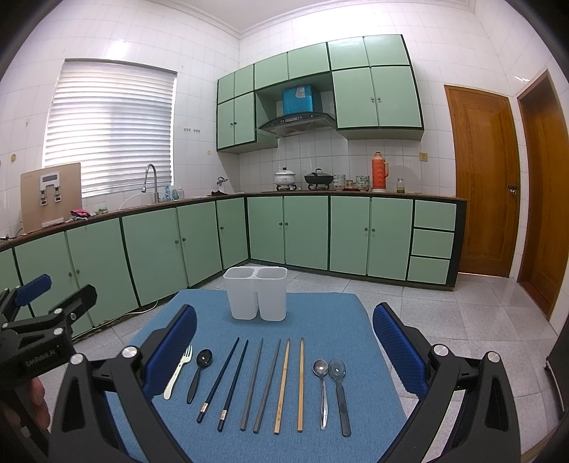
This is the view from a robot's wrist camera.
**Question:** How far is the white holder @ (255, 292) from the blue mat @ (320, 320)? Give it in meters.
**Answer:** 0.18

**Question:** How far is the spot at (278, 250) from the spot at (110, 312)? Give it in meters.
**Answer:** 1.73

**Question:** How far is the spot at (143, 160) from the spot at (314, 118)? Give it in meters.
**Answer:** 1.76

**Question:** How far is the spot at (176, 146) from the spot at (267, 175)? Give it in meters.
**Answer:** 1.26

**Question:** Could you estimate how much farther the spot at (278, 250) is from the camera than the spot at (381, 212)? Give it in meters.
**Answer:** 0.64

**Question:** camera to the spot at (143, 160) distance pls
Give it in meters.
**Answer:** 1.74

**Question:** What's the camera's distance to the blue mat @ (320, 320)? Give it in meters.
**Answer:** 0.53

**Question:** Depth to the spot at (314, 118), please. Give it in meters.
**Answer:** 1.85

